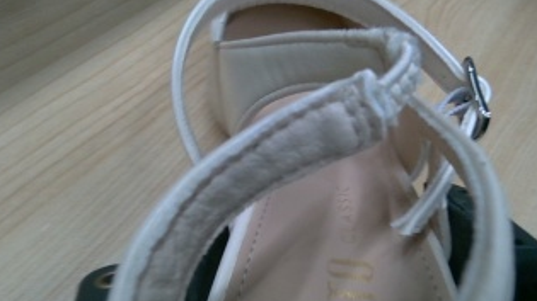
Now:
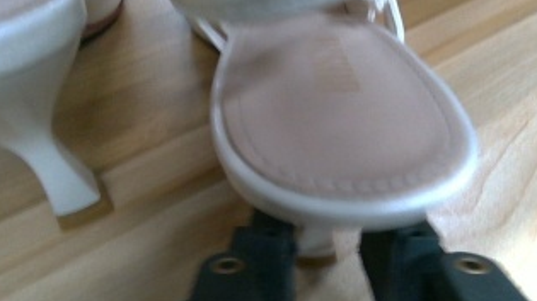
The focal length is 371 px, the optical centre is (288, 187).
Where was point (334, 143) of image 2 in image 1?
out of view
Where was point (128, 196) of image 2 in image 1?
out of view
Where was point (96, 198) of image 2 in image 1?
out of view
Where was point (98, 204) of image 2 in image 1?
out of view
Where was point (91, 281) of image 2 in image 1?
out of view
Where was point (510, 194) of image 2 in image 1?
out of view
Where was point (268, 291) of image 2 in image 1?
out of view
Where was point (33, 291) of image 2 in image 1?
out of view
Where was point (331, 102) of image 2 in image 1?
out of view
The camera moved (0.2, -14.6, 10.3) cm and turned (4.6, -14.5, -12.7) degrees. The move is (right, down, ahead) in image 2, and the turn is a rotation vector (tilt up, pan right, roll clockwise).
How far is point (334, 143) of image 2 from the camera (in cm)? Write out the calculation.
Same point in image 1: out of view, so can't triangulate
Depth ≈ 9.1 cm
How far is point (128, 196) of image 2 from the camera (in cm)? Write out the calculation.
Same point in image 1: out of view, so can't triangulate
Depth ≈ 12.9 cm
